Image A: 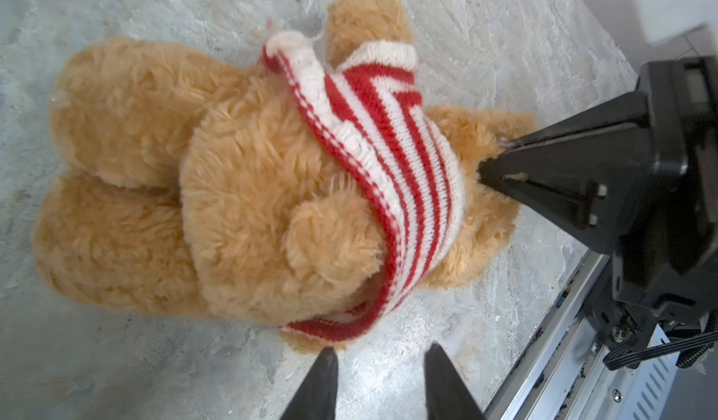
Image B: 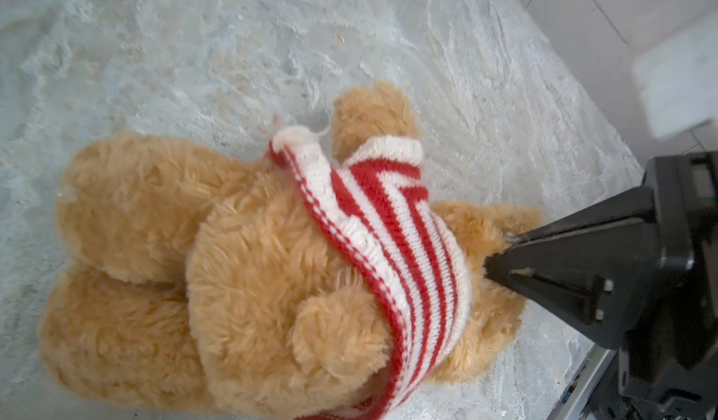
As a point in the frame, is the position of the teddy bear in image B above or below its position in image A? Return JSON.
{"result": "below"}
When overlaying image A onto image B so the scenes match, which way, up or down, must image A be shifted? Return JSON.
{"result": "down"}
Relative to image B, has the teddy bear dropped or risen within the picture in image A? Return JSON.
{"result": "risen"}
